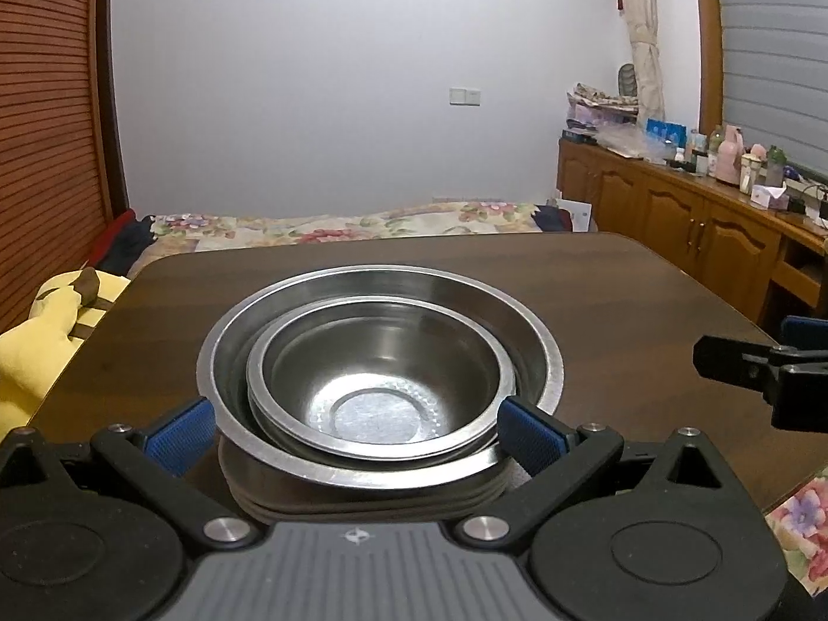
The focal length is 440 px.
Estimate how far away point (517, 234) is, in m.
0.576
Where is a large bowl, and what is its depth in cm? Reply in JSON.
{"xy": [518, 330], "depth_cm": 22.4}
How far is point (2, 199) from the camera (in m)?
0.700
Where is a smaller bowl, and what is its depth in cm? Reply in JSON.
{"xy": [384, 378], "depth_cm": 25.2}
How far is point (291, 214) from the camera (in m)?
2.320
